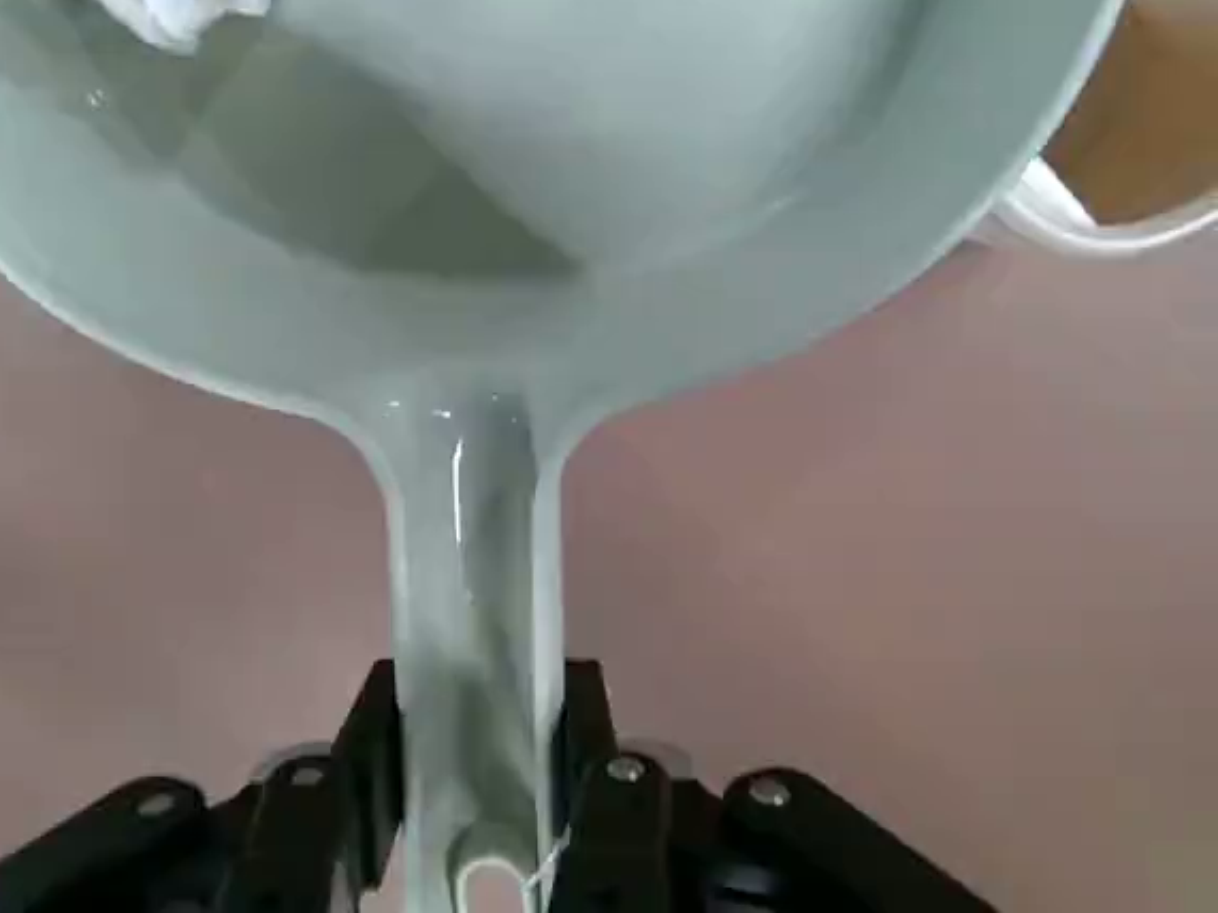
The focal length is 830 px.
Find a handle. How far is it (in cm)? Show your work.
Pixel: (472, 491)
Edges: (460, 395), (497, 863)
Size in pixels = √((497 - 460)² + (863 - 395)²) = 469 px
Physical size ≈ 7.6 cm
Distance from the camera = focal length · physical size / size in pixels = 830 · 7.6 / 469 = 13.4 cm
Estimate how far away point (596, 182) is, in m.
0.174
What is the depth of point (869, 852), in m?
0.090
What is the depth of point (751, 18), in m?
0.164
